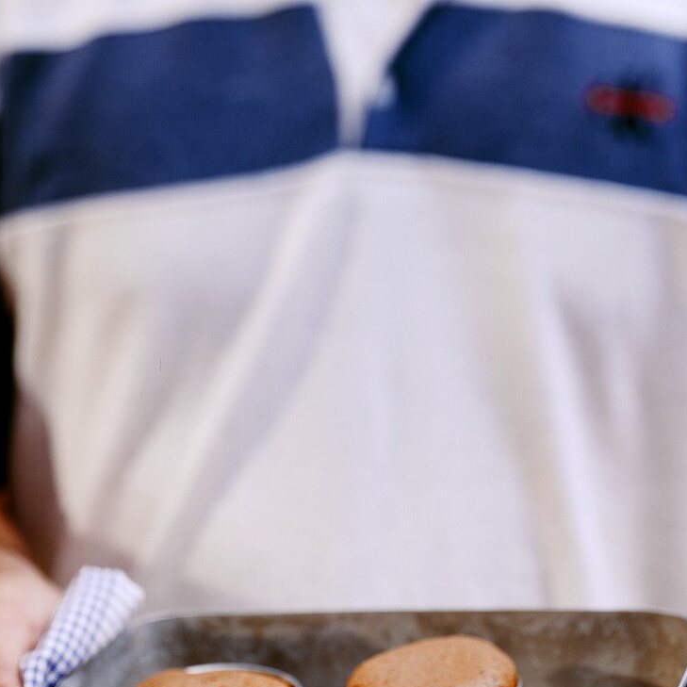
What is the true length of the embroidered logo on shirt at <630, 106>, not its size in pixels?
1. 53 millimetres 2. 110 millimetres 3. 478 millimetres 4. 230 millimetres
1
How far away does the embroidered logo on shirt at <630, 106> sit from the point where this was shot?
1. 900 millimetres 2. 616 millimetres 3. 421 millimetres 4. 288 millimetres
1
